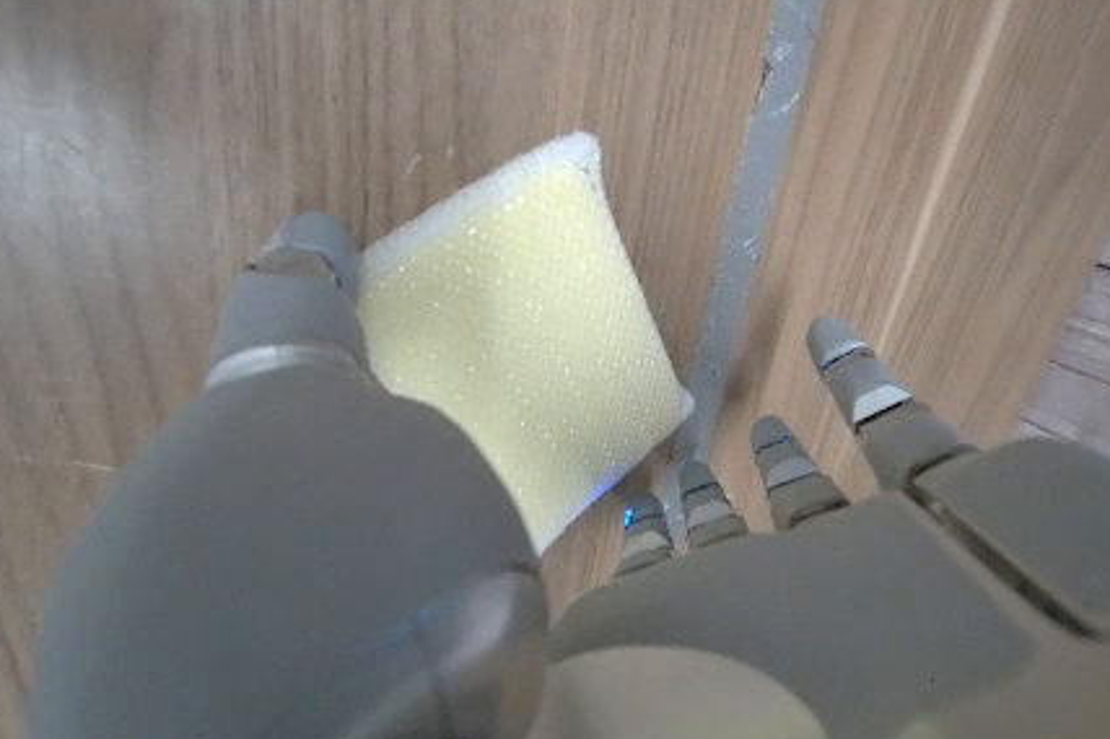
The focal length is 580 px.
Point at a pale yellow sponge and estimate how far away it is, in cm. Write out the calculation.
Position in the image: (512, 335)
Edge pixels: (448, 197), (620, 475)
Apparent size = sqrt((620 - 448)^2 + (475 - 197)^2) = 327 px
True size: about 9.7 cm
Distance = focal length * true size / apparent size = 580 * 9.7 / 327 = 17.2 cm
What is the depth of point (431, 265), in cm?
14.1
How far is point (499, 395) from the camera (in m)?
0.16
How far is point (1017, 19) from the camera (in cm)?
22.2
